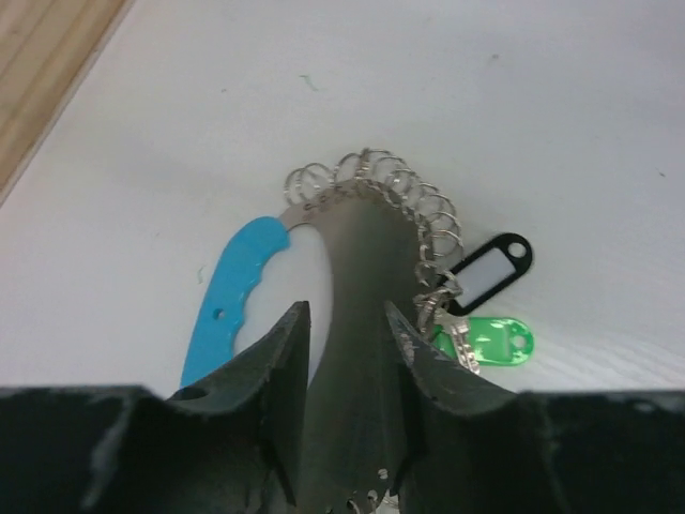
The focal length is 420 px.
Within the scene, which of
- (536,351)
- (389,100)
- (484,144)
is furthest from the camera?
(389,100)

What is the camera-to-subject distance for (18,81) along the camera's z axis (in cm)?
26.5

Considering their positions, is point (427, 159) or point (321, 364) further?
point (427, 159)

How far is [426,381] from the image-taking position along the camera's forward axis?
0.260ft

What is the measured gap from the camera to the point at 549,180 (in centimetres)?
21.1

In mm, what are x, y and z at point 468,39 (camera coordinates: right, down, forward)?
(71, -129, 247)

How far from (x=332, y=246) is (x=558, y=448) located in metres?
0.193

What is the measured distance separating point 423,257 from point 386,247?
0.019 metres

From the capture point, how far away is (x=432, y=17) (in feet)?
0.841

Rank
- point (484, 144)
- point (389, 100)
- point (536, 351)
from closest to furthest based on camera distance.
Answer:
point (536, 351)
point (484, 144)
point (389, 100)

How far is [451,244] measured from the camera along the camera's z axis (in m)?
0.210

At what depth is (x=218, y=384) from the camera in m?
0.078

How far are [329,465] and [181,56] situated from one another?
276mm

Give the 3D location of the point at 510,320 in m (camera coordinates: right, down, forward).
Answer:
(0.074, 0.030, 0.193)

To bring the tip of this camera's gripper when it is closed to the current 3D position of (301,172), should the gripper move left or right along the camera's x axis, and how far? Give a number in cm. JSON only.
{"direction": "left", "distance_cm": 2.5}

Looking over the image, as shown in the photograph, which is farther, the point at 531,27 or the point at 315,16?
the point at 315,16

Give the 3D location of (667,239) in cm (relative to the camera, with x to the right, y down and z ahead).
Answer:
(14.8, -0.8, 19.2)

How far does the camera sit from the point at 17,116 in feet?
0.886

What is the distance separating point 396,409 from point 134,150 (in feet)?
0.845

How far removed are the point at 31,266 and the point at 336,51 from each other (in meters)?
0.233

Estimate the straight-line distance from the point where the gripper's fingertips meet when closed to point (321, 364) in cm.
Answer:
6.5

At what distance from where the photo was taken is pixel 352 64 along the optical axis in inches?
10.14

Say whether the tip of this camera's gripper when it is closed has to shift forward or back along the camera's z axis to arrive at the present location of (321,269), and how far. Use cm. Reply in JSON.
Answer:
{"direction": "forward", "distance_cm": 7.1}

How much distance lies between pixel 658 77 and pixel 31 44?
37.0cm

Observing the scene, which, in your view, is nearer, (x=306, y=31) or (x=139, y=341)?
(x=139, y=341)

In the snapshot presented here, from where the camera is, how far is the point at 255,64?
27.3 centimetres

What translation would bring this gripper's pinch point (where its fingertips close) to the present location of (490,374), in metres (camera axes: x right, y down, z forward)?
(0.067, 0.034, 0.039)
